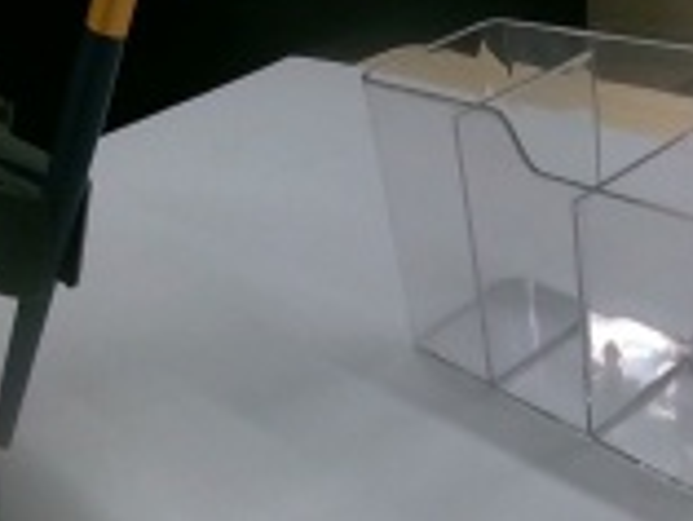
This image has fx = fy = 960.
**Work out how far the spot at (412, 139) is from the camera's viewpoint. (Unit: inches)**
Estimated at 11.3 inches.

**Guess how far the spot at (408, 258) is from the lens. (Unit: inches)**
12.5 inches or so.

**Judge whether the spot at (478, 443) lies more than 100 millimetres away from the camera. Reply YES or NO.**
YES.

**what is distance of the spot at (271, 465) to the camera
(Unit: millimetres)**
Close to 299 millimetres.

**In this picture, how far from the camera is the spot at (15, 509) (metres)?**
It's roughly 0.303 metres from the lens.

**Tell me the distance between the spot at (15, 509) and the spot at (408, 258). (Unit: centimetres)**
I'd say 15.0 centimetres.

